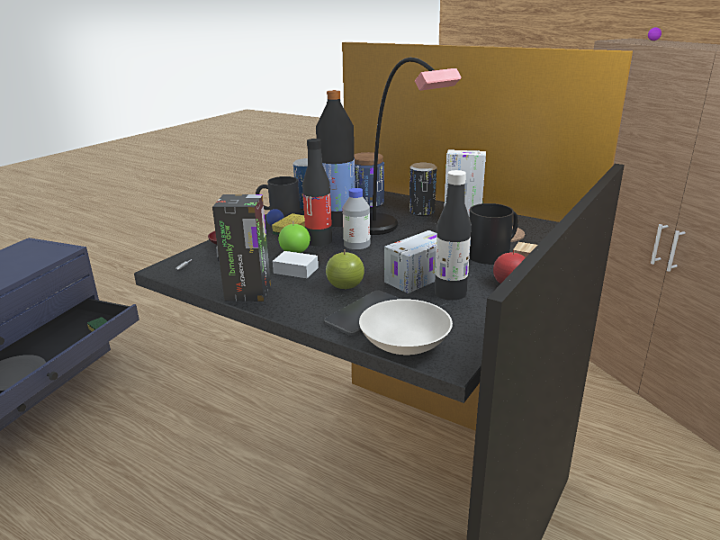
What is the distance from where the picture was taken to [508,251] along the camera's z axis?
121.6cm

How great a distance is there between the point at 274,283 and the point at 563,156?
2.541 ft

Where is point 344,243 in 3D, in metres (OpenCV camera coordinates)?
(-0.035, -0.059, 1.309)

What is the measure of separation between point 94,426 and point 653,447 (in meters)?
1.80

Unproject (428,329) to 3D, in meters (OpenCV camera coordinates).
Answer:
(0.113, 0.098, 0.965)

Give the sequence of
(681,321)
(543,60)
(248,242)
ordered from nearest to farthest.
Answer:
(248,242) → (543,60) → (681,321)

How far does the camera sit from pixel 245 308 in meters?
1.06

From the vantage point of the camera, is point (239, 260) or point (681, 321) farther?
point (681, 321)

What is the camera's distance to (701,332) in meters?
1.77

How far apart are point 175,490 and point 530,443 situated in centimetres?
107.8

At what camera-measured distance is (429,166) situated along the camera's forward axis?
144.5 centimetres

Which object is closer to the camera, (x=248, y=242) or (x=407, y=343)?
(x=407, y=343)

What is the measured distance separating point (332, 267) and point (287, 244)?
192 mm

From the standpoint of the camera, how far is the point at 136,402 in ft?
6.75

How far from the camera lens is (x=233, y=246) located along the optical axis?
1.04m

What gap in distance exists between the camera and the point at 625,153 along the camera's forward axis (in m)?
1.89

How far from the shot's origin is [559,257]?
962 millimetres
